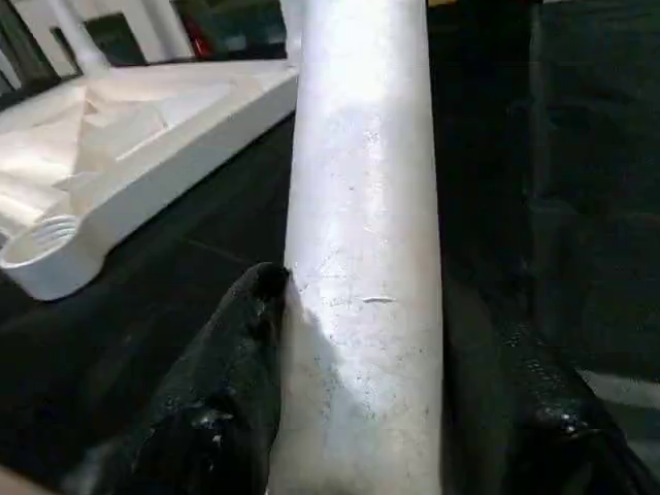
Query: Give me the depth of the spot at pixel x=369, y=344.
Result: ~82 millimetres
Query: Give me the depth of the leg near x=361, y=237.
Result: ~89 millimetres
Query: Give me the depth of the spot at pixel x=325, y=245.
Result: ~91 millimetres
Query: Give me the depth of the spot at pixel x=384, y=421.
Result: ~78 millimetres
